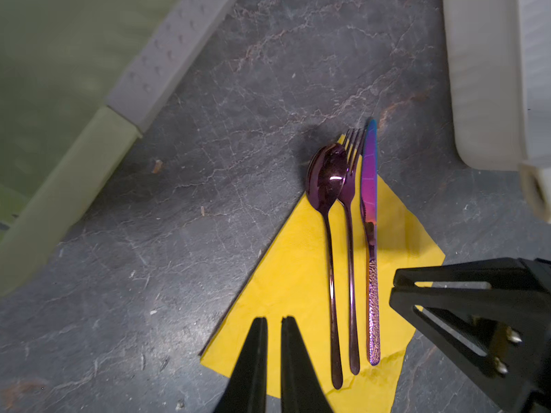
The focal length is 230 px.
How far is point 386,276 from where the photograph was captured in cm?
23.7

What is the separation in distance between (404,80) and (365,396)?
0.966 ft

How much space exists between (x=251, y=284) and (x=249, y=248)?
0.027 metres

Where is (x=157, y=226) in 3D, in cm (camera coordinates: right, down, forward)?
(-7.8, 1.2, 15.1)

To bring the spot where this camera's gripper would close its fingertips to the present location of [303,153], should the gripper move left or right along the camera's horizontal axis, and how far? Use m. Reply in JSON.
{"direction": "right", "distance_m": 0.025}

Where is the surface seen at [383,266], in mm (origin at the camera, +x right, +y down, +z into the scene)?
(108, 56, 235)

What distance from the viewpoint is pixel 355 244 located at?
0.219 m

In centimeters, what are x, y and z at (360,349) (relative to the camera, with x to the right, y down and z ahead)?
(8.3, 13.1, 23.2)

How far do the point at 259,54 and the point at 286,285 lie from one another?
17.0 cm

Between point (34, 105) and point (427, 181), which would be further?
point (427, 181)

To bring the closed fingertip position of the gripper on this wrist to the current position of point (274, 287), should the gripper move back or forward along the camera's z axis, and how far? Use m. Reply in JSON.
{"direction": "forward", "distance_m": 0.093}

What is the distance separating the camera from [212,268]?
168 mm

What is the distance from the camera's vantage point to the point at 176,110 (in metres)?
0.149

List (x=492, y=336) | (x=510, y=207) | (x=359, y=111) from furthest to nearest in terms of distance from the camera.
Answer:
(x=510, y=207), (x=359, y=111), (x=492, y=336)

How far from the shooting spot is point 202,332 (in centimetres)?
16.9

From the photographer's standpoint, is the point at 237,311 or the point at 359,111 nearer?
the point at 237,311

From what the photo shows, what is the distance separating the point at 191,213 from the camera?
159 millimetres

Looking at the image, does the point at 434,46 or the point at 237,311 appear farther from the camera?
the point at 434,46

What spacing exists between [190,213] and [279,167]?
74 mm

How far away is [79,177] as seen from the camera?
0.066 meters

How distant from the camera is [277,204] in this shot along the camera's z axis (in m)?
0.185

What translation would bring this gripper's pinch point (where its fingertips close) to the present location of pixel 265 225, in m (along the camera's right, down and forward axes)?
(-0.006, -0.034, 0.087)

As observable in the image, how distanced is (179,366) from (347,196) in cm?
17.9

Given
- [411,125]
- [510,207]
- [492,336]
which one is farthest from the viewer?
[510,207]

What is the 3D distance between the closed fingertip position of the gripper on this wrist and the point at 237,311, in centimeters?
9.0

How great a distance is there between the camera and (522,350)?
0.129 metres

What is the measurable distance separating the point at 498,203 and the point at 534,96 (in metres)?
0.134
